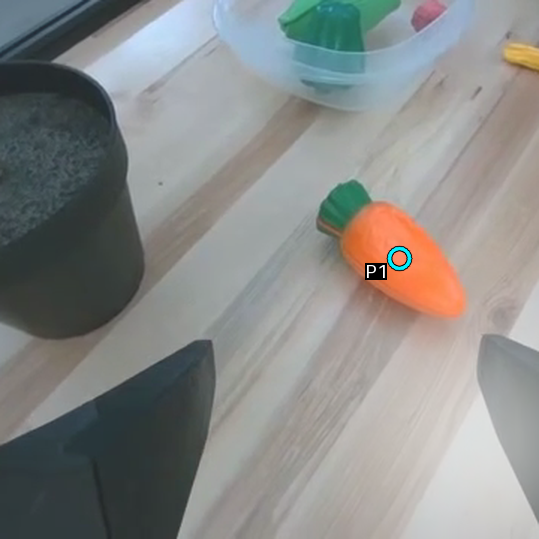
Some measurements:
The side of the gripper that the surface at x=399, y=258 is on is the right.
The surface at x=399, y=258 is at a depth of 9 inches.
